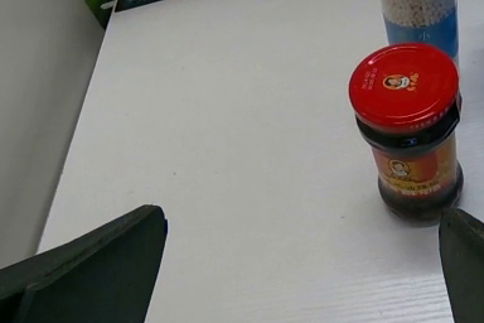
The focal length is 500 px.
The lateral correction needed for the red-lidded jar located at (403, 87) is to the right.
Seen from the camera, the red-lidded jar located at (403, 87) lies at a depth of 11.6 inches.
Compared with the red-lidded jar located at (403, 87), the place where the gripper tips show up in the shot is lower.
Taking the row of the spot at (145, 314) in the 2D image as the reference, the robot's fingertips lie above it.
